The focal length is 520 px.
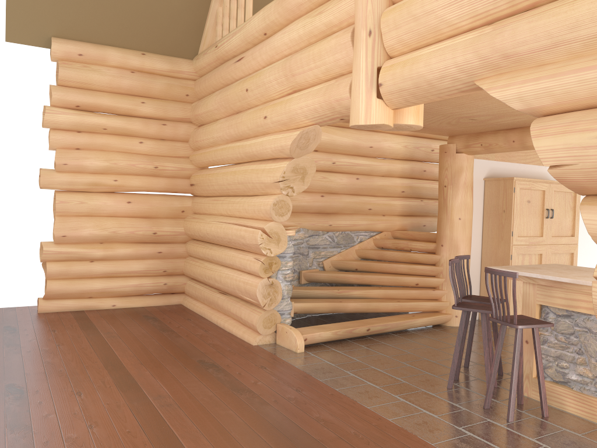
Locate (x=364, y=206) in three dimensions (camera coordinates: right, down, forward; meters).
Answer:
(1.14, -0.30, 8.97)

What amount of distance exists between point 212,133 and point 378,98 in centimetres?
402

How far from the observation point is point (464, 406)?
15.9ft

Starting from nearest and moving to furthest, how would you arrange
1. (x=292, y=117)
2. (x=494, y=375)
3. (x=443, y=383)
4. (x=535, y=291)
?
1. (x=494, y=375)
2. (x=535, y=291)
3. (x=443, y=383)
4. (x=292, y=117)

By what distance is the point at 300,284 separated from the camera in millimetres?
8481

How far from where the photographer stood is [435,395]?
16.8 ft

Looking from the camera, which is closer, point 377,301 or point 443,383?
point 443,383

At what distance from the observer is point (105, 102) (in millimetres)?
8478

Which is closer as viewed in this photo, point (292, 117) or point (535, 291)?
point (535, 291)

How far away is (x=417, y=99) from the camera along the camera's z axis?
4376mm

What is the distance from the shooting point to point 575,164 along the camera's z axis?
2983mm

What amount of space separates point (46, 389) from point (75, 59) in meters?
5.51

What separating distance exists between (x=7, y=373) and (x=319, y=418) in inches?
131

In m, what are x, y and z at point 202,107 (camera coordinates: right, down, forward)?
(-1.60, -1.94, 8.62)

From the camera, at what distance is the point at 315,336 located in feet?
21.9

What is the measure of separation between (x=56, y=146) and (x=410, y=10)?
6276 millimetres

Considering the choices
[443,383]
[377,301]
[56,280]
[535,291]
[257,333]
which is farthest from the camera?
[56,280]

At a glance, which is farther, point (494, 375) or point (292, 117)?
point (292, 117)

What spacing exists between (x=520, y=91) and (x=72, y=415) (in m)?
4.31

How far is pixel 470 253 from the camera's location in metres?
8.35

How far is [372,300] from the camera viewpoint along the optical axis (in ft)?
26.2

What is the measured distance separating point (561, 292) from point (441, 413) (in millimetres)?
1608

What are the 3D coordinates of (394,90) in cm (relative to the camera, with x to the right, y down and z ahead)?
(83, -115, 448)
